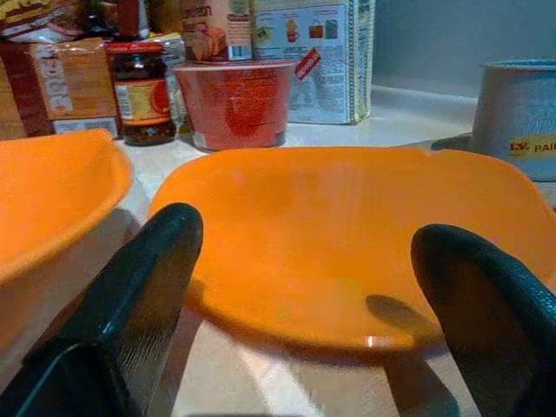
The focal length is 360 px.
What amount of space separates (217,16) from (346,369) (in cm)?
35.1

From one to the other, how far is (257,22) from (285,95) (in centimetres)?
14.4

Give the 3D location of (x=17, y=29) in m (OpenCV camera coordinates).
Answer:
(-0.276, -0.185, 0.359)

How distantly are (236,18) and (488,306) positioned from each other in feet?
1.214

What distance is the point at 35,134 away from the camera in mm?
397

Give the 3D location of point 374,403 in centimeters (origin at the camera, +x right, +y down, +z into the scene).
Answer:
(2.8, 5.9, 10.5)

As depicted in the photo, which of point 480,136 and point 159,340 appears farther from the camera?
point 480,136

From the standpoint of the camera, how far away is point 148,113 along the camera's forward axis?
1.279ft

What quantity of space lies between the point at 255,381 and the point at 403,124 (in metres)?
0.418

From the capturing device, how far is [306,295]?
137mm

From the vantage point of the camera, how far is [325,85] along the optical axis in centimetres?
44.5

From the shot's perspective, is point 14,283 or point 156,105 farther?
point 156,105

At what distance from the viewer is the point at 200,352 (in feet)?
0.400

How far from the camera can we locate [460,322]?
0.081 m

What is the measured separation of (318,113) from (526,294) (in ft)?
1.411

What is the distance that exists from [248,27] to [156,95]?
0.125m

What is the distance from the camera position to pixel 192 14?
0.374 m

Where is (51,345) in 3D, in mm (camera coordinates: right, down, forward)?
(-36, 21, 53)

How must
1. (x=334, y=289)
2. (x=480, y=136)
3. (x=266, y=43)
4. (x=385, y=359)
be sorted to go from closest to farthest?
(x=385, y=359)
(x=334, y=289)
(x=480, y=136)
(x=266, y=43)

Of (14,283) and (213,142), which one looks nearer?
(14,283)

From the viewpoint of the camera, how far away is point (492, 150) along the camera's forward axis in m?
0.272

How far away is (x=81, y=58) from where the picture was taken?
0.382 metres

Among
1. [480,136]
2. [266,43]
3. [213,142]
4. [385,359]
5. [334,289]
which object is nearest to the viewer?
[385,359]
